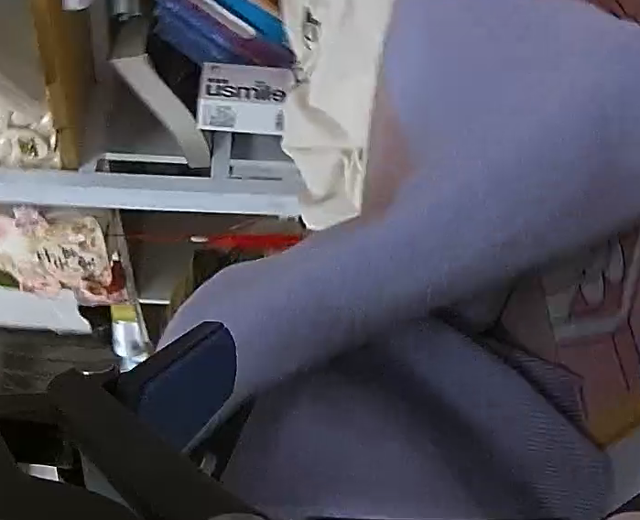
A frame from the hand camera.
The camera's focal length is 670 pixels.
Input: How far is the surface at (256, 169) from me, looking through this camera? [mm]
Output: 729 mm.
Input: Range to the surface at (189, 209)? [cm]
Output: 71.6 cm.
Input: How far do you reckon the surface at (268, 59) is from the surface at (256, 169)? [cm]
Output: 13.1 cm.
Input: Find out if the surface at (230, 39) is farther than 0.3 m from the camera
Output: Yes.
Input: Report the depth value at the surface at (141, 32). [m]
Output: 0.609 m.
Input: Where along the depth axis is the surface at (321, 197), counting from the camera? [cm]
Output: 65.2 cm.
